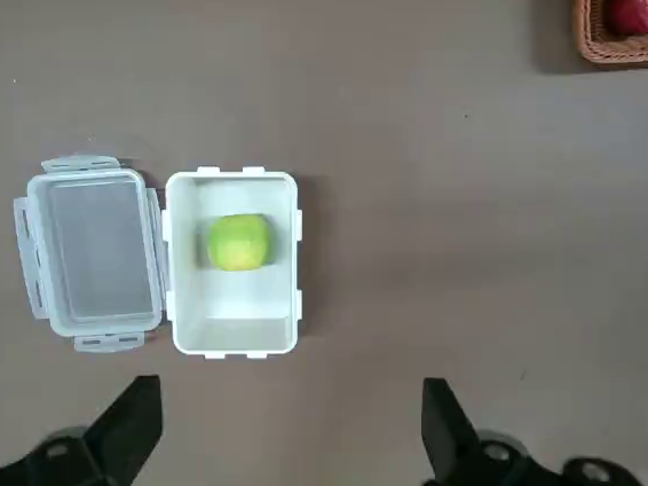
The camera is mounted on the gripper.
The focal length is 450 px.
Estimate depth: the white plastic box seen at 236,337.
22.7 inches or so.

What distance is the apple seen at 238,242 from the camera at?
Depth: 20.5 inches.

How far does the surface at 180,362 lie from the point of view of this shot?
Depth: 25.3 inches.

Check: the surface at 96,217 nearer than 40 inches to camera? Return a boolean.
true

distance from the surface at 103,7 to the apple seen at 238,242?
The distance is about 14.0 inches.

